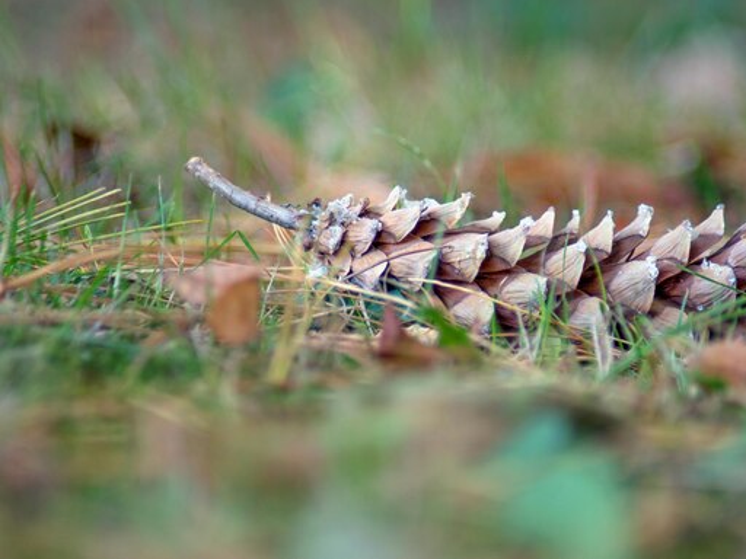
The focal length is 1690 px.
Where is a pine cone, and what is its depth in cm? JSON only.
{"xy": [567, 258], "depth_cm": 39.2}
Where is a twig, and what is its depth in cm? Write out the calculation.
Location: (244, 197)
Endpoints: (185, 165), (300, 226)
Size in pixels = √((300 - 185)² + (226 - 165)²) = 130 px
Physical size ≈ 3.1 cm
Distance = focal length × physical size / size in pixels = 1690 × 3.1 / 130 = 40.3 cm
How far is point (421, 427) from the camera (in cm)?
30.2
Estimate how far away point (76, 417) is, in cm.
31.6
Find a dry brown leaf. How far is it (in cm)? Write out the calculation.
Location: (225, 299)
Endpoints: (195, 270), (258, 332)
Size in pixels = √((258 - 195)² + (332 - 270)²) = 88 px
Physical size ≈ 1.8 cm
Distance = focal length × physical size / size in pixels = 1690 × 1.8 / 88 = 34.6 cm
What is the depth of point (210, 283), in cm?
35.1
